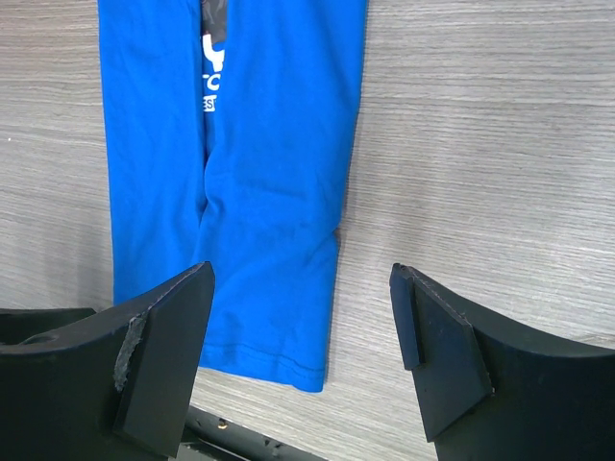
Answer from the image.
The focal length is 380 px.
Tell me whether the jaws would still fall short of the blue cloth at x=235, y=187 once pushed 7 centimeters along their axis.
Yes.

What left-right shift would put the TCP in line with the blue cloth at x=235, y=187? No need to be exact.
5 centimeters to the left.

